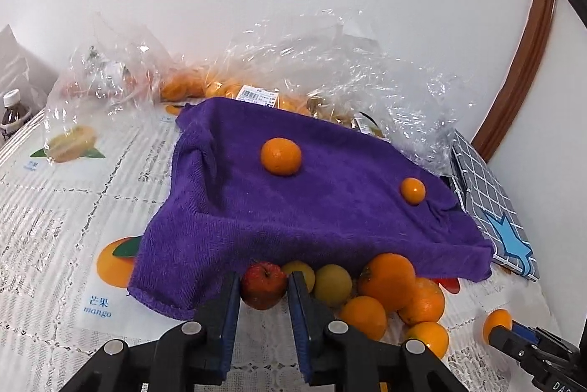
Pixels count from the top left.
Which side of the red fruit at (x=263, y=282), left or right from the camera's view, can a gripper come in from sideways with no risk of bumping the orange at (x=386, y=278)?
Answer: left
If this photo were printed on thin paper and viewed from the printed side, on which side would the orange at (x=386, y=278) be: right or left?
Answer: right
